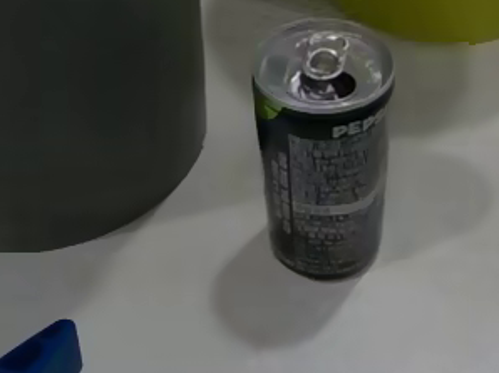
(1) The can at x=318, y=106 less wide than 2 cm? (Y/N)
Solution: N
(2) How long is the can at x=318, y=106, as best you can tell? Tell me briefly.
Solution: It's about 11 cm long.
